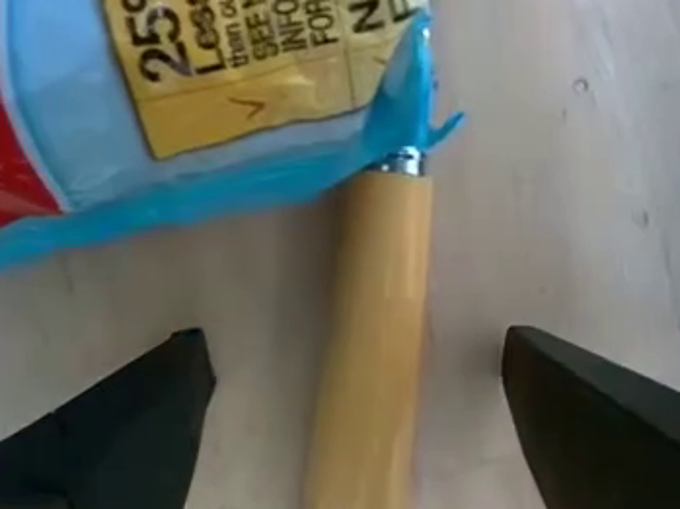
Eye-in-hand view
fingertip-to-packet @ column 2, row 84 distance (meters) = 0.071
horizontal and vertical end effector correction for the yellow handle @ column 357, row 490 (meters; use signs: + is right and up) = (-0.003, -0.012)
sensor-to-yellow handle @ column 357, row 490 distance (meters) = 0.096
